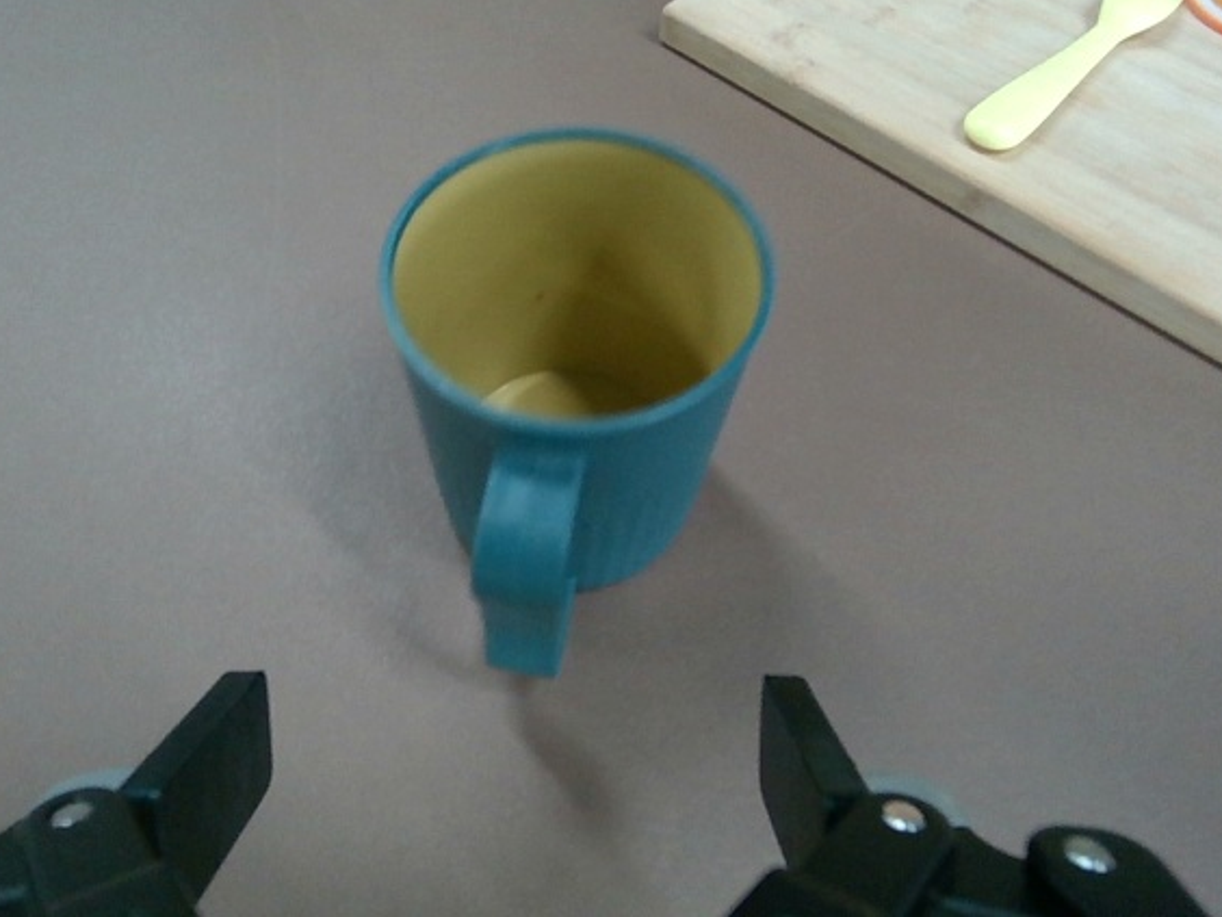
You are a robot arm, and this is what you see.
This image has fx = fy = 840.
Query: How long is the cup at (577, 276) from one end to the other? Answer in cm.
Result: 11.2 cm
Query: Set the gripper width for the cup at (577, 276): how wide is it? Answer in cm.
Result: 7.1 cm
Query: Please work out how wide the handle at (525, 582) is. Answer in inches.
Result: 0.7 in
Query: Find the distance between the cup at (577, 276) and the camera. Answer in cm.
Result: 22.8 cm
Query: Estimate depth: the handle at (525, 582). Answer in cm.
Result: 15.5 cm
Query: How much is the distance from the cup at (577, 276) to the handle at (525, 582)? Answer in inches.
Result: 3.9 in
